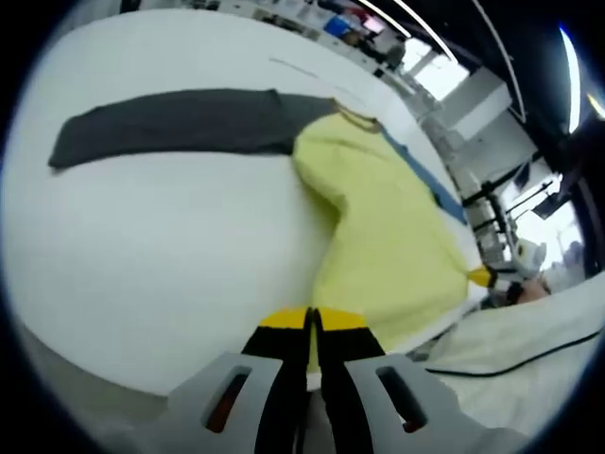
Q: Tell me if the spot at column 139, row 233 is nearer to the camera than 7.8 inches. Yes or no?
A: Yes.
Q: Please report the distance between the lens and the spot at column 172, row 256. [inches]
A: 4.6 inches.
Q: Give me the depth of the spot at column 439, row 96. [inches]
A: 138.0 inches.
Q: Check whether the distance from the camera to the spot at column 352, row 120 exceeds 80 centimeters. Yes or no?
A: No.
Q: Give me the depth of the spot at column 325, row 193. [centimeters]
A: 21.1 centimeters.
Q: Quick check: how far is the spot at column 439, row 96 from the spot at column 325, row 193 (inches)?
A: 217.2 inches.
